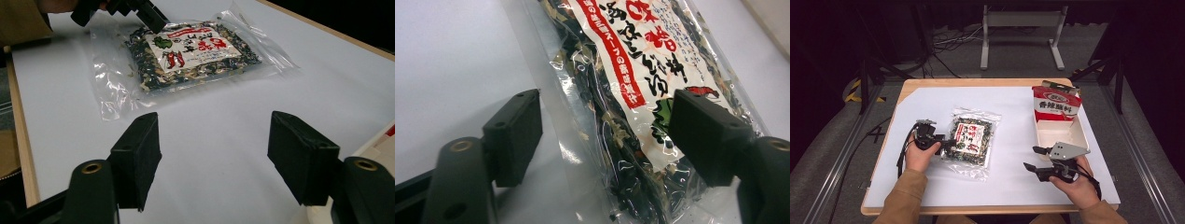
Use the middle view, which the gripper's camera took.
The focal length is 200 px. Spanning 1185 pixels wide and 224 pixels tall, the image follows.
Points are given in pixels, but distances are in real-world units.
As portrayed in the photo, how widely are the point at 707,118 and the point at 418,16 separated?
13.4 centimetres

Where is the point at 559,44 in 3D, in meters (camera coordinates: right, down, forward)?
(-0.018, -0.036, 0.108)

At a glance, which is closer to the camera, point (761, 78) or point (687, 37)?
point (687, 37)

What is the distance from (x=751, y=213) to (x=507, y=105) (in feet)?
0.261

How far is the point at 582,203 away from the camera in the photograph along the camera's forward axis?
3.72 inches

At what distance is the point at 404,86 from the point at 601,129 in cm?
8.6

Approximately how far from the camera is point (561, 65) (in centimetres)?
10.2

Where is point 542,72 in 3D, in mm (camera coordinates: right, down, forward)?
(-25, -20, 102)

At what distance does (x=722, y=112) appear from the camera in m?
0.070

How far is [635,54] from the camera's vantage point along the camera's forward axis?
12.6 centimetres

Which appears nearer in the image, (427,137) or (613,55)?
(427,137)

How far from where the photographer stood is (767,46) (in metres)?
0.266

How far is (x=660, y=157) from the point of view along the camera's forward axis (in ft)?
0.343

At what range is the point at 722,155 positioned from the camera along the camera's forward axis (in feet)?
0.210

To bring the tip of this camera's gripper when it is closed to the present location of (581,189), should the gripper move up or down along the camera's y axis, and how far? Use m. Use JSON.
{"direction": "down", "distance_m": 0.041}

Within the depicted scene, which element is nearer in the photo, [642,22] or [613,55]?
[613,55]

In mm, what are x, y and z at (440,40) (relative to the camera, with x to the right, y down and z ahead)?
(-73, -34, 96)

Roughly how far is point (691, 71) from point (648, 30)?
0.144 feet

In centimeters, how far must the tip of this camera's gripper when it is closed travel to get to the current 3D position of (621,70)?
2.4

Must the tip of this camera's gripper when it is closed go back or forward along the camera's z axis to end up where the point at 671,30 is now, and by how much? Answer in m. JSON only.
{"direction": "forward", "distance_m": 0.049}

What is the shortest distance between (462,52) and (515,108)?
0.057 metres

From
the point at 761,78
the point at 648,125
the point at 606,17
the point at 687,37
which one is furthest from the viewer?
the point at 761,78

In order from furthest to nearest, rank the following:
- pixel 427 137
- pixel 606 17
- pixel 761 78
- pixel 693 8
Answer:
pixel 761 78, pixel 693 8, pixel 606 17, pixel 427 137

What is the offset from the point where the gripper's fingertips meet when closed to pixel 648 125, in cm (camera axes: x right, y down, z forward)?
(2.5, 1.2, 0.1)

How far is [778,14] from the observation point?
0.858 ft

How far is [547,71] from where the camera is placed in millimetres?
101

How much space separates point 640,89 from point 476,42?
0.091 m
